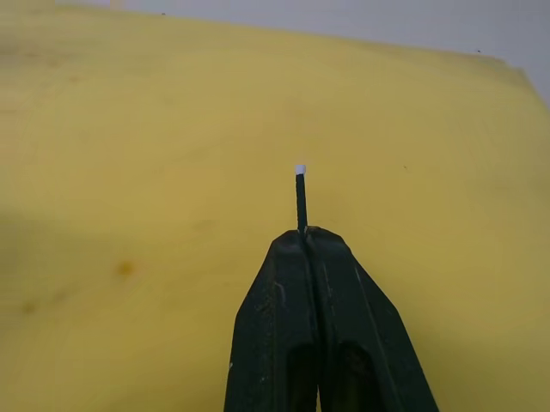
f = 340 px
Which has the larger depth value, the spot at pixel (198,222) or the spot at pixel (258,281)? spot at pixel (198,222)
Guess how far the spot at pixel (311,260) is from the lens. Give it in cm. Digits only. 7.7
Find the depth of the spot at pixel (361,299). Give it in cm. Digits only. 6.6
Identify whichever of the spot at pixel (116,257) and the spot at pixel (277,317) lies farther from the camera. spot at pixel (116,257)
What is the depth value of the spot at pixel (41,303), in cm? Digits only. 11.8
